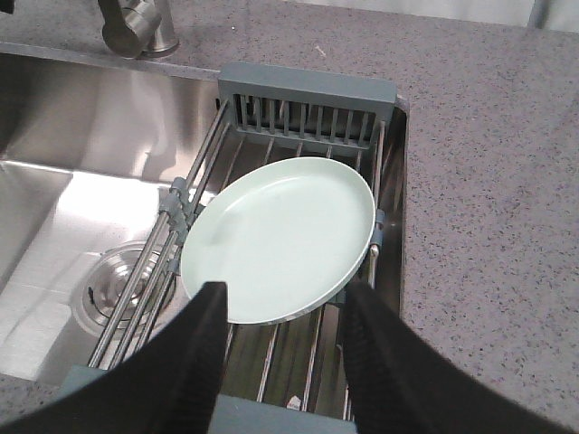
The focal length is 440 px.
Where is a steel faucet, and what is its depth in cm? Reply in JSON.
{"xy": [136, 27], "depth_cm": 42.8}
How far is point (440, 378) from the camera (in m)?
0.074
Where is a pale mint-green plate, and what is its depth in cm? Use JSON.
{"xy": [280, 237], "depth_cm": 38.3}
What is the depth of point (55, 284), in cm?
52.6
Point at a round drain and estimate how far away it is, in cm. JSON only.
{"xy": [117, 280], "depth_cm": 53.1}
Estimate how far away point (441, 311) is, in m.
0.285
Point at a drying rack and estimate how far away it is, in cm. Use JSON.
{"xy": [307, 90], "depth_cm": 44.7}
